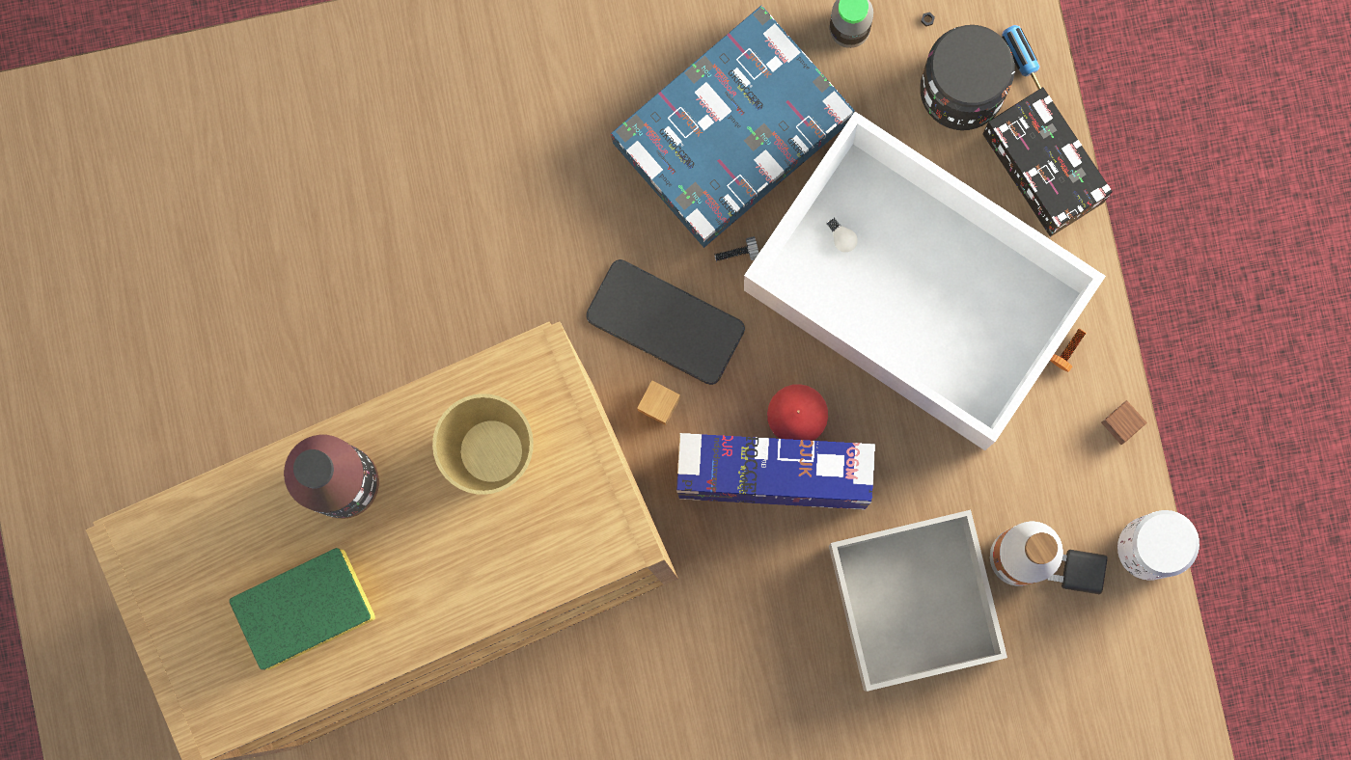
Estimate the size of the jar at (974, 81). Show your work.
Real span ≈ 8.8 cm
Opposite edges: (927, 57), (1006, 97)
Apparent span = √((1006 - 927)² + (97 - 57)²) = 89 px
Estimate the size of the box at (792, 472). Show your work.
Real span ≈ 19.0 cm
Opposite edges: (678, 466), (872, 477)
Apparent span = √((872 - 678)² + (477 - 466)²) = 194 px
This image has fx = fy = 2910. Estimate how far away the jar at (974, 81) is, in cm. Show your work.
Distance = focal length × real span / apparent span = 2910 × 8.8 / 89 = 287.7 cm
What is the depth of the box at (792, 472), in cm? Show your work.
Distance = focal length × real span / apparent span = 2910 × 19.0 / 194 = 285.0 cm
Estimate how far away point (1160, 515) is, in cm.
287.6
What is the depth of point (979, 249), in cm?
302.6
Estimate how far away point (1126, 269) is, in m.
3.84
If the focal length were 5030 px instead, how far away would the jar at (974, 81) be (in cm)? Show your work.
Distance = focal length × real span / apparent span = 5030 × 8.8 / 89 = 497.3 cm
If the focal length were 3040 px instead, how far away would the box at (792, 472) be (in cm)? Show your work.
Distance = focal length × real span / apparent span = 3040 × 19.0 / 194 = 297.7 cm
